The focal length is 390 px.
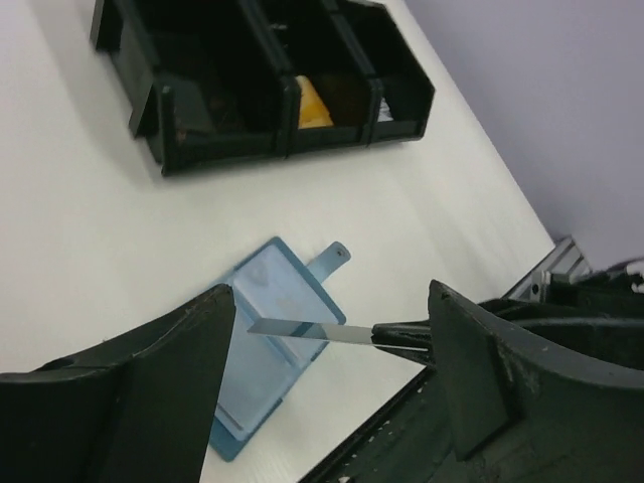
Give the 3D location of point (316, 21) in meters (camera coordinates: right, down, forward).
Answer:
(-0.012, -0.253, 0.448)

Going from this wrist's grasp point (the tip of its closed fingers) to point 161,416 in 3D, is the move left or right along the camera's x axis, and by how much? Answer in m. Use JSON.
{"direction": "left", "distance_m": 0.038}

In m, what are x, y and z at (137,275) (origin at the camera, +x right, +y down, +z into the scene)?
(-0.137, 0.024, 0.283)

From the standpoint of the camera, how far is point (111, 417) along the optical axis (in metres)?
0.067

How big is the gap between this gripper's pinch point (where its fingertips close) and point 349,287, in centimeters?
24.0

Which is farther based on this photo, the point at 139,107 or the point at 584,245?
the point at 584,245

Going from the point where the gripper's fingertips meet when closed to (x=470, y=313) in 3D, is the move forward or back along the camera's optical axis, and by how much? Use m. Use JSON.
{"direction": "back", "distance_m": 0.041}

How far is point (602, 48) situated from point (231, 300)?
2.480 ft

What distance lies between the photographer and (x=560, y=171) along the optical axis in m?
0.719

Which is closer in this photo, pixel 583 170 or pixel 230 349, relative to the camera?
pixel 230 349

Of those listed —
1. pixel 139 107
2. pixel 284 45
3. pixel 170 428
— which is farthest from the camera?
pixel 284 45

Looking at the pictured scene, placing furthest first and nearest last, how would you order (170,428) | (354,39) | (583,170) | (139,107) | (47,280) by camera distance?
1. (583,170)
2. (354,39)
3. (139,107)
4. (47,280)
5. (170,428)

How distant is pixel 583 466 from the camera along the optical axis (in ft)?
0.200

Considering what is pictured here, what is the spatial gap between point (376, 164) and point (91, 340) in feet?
1.186

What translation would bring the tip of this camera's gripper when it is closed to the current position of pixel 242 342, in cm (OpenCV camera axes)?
(-6.5, 5.7, 14.8)

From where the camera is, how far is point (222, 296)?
0.436 ft

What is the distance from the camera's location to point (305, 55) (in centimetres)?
47.5

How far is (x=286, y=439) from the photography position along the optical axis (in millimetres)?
293

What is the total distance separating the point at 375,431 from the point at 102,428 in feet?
1.027

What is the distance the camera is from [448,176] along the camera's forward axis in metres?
0.574

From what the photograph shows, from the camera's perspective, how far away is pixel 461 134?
65.7 cm

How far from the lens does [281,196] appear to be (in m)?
0.387

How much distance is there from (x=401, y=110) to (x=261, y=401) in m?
0.416

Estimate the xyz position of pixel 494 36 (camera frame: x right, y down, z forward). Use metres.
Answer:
(0.313, -0.385, 0.728)

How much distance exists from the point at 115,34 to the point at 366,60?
0.245 meters

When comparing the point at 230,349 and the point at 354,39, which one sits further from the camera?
the point at 354,39

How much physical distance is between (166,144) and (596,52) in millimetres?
697
